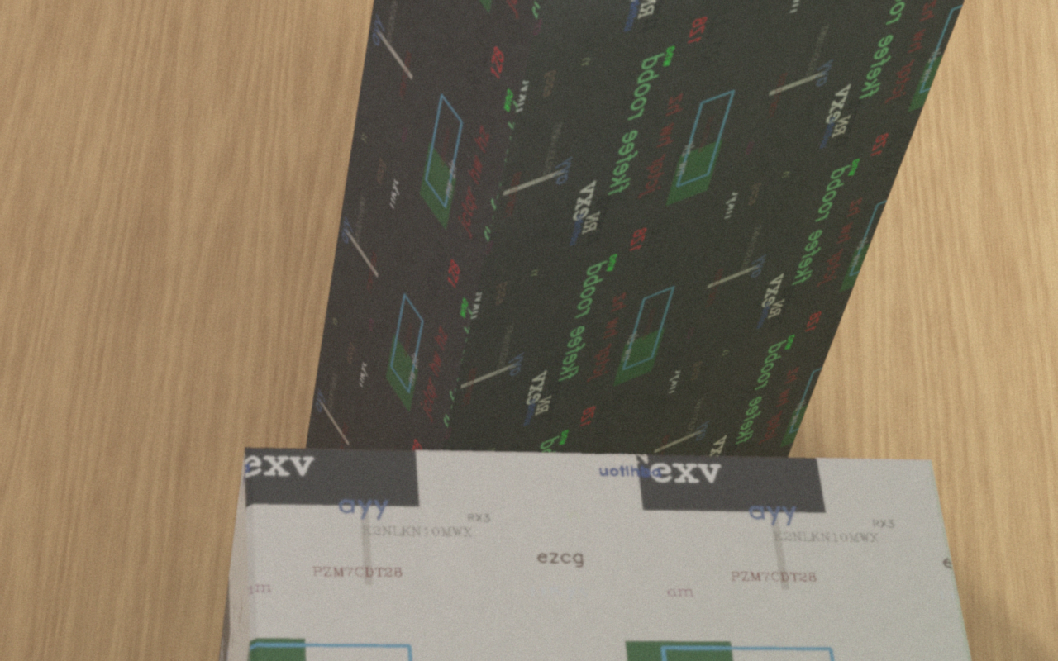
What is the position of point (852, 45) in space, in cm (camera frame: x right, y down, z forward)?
(5.2, -4.6, 45.6)

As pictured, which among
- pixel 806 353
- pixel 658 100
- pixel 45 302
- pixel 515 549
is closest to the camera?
pixel 515 549

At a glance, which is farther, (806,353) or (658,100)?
(806,353)

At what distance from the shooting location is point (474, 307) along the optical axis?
454mm

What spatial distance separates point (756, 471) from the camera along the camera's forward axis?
372 mm

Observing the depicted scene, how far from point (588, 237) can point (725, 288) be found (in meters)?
0.048

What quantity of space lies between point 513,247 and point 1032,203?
224 mm

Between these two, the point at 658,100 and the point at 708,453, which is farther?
the point at 708,453

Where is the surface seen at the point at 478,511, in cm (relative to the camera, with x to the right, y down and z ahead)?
(-0.6, 2.3, 36.2)

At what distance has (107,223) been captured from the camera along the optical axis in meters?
0.595

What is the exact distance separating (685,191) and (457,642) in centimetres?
13.3

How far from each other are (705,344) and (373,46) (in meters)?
0.093

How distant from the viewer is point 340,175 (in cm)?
61.2

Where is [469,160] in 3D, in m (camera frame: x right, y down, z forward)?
(-0.009, -0.026, 0.437)

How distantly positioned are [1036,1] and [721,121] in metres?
0.247

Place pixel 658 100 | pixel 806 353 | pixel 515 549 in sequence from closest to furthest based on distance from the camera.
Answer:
pixel 515 549 → pixel 658 100 → pixel 806 353

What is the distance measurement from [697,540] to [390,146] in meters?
0.120

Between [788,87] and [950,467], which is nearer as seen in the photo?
[788,87]

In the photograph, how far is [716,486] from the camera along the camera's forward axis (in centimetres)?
37.0

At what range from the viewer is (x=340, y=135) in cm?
61.9

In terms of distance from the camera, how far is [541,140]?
1.401 ft

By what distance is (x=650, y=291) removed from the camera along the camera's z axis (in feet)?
1.583

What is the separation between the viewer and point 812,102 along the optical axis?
46.4 centimetres
